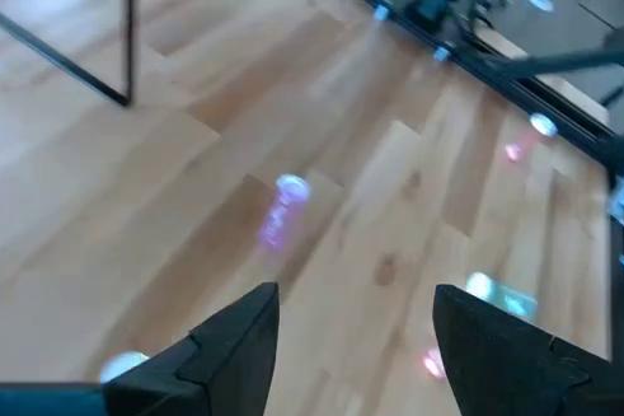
Tool tip moves 430mm along its heading. Still short of the pink bottle at [291, 197] afterwards?
no
How far to the left or right of where the gripper is pointing is the pink bottle at [291, 197]?
left 42mm
